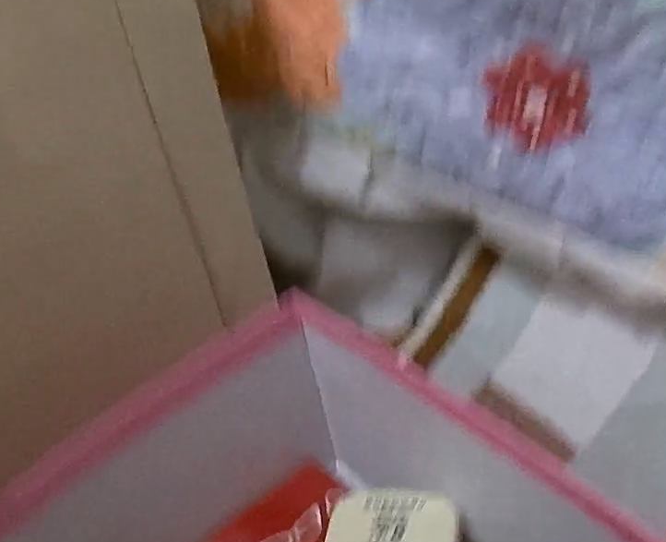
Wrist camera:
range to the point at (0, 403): 307 millimetres.
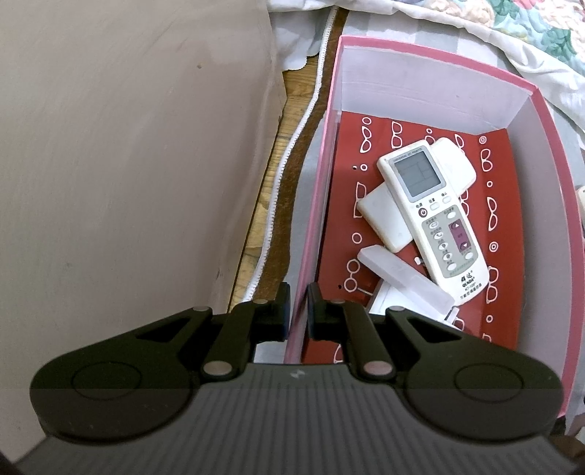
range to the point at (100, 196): 90 millimetres.
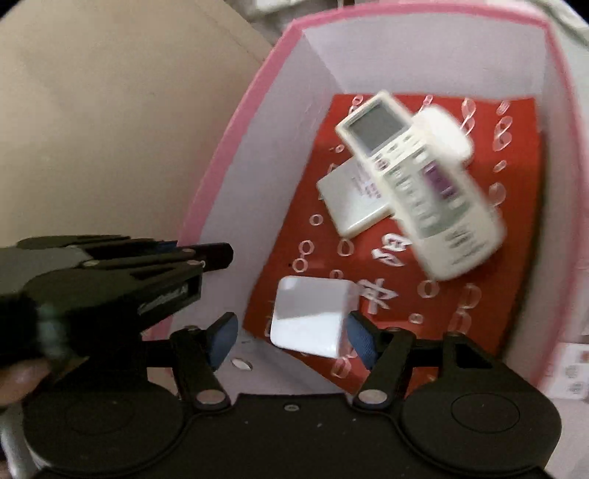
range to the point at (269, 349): 221 millimetres.
